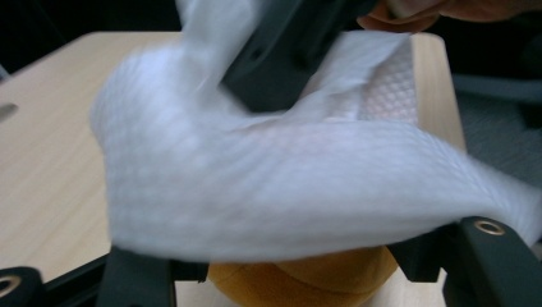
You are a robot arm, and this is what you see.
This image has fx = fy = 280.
**Question:** What distance separates the point at (275,169) from the camera?
**Answer:** As far as I can tell, the point at (275,169) is 2.5 in from the camera.

**Question:** Camera-to-point at (435,239) range?
**Answer:** The point at (435,239) has a depth from the camera of 3.0 in.

**Question:** What's the range from the camera to the point at (134,40)?
**Answer:** From the viewpoint of this photo, the point at (134,40) is 18.3 in away.

**Question:** Depth reading at the point at (340,184)?
**Answer:** From where the picture was taken, the point at (340,184) is about 2.5 in away.

